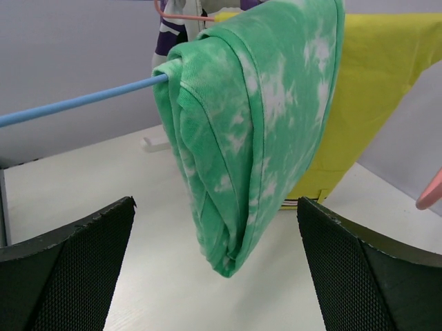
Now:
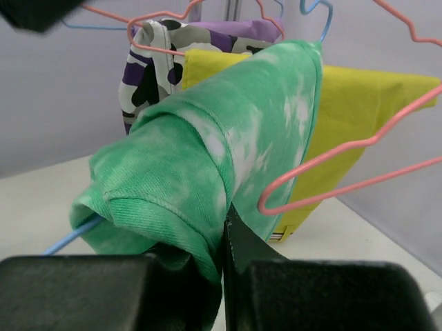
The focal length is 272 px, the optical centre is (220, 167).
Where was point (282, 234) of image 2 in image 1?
[316, 199]
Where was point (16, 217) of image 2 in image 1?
[62, 190]
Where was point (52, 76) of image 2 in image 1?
[88, 60]
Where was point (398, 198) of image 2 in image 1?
[438, 166]
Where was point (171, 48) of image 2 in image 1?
[202, 14]
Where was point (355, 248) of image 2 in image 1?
[391, 217]
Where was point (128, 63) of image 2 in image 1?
[161, 33]
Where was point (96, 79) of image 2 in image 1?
[128, 62]
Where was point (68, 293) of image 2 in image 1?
on the gripper
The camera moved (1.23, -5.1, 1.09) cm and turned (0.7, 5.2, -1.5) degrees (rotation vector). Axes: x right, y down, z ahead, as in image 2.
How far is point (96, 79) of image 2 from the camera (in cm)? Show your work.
Same point in image 1: (128, 62)
Lens distortion: small
With the camera's turn undone = (128, 62) rotated by (-0.7, -5.2, 1.5) degrees = (103, 59)
Parallax in y = 59 - 79 = -20 px
Pixels from centre = 59 - 167 = -108 px
Depth = (focal length · move down - pixels from centre · move ahead) / parallax = (272 · (-5.1) - (-108) · 1.09) / (-20) = (-1387.2 - (-117.72)) / (-20) = -1269.48 / (-20) = 63.5 cm
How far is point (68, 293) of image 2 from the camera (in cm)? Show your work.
Same point in image 1: it moves with the camera, so can't triangulate
Depth ≈ 3.1 cm
